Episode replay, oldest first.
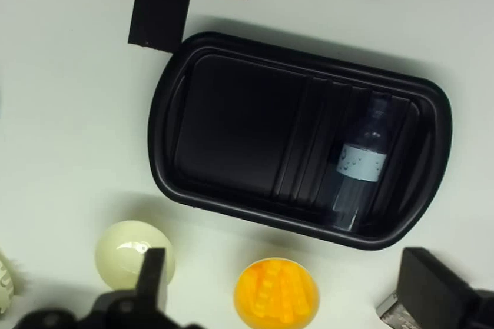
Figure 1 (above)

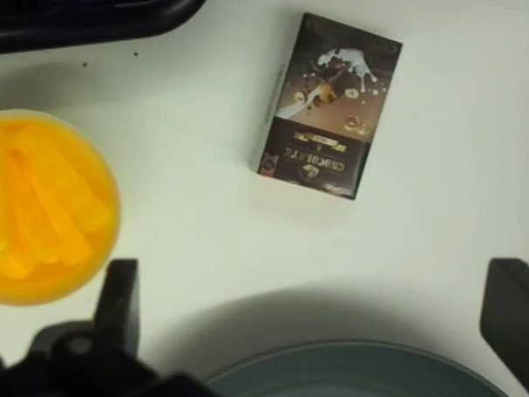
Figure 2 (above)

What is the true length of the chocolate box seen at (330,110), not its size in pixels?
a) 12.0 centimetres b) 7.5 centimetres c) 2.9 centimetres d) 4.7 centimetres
b)
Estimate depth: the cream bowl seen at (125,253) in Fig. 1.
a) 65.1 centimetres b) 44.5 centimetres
b)
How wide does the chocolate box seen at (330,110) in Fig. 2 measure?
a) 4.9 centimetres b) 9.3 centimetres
a)
